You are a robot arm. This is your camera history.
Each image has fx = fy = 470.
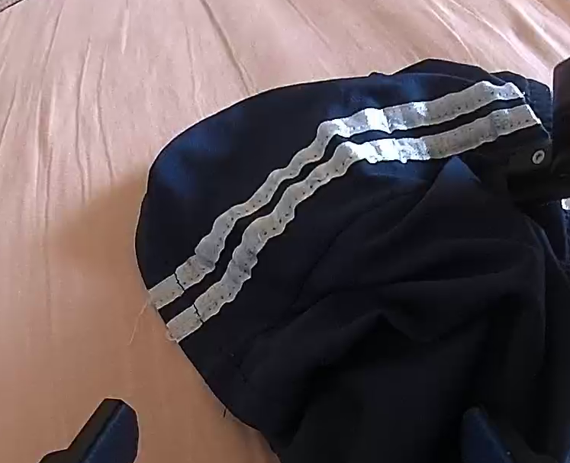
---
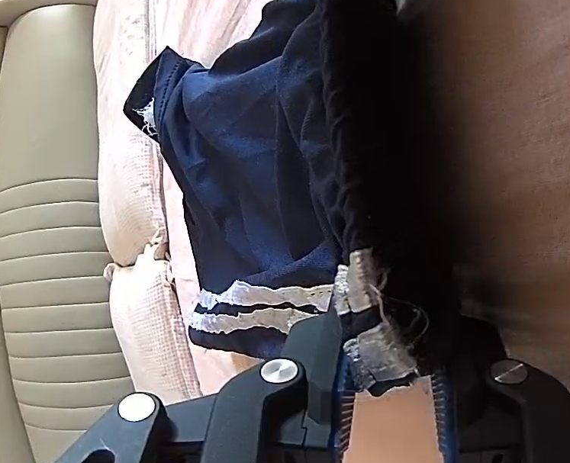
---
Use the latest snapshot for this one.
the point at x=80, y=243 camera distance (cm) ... 95.9
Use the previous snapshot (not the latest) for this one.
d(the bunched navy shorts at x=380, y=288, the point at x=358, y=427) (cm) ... 4.0
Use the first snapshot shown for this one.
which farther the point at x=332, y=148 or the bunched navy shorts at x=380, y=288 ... point at x=332, y=148
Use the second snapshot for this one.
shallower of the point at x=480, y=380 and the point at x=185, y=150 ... point at x=480, y=380
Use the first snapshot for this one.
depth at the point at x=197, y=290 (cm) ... 18.0
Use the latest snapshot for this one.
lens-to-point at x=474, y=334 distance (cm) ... 8.9
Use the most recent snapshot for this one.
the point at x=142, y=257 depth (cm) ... 66.9
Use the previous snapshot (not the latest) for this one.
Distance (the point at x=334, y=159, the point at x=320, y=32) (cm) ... 16.8
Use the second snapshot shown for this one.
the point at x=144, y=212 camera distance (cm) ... 64.0
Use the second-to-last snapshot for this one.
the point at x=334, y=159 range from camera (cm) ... 16.0
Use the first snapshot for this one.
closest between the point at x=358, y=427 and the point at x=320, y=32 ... point at x=358, y=427
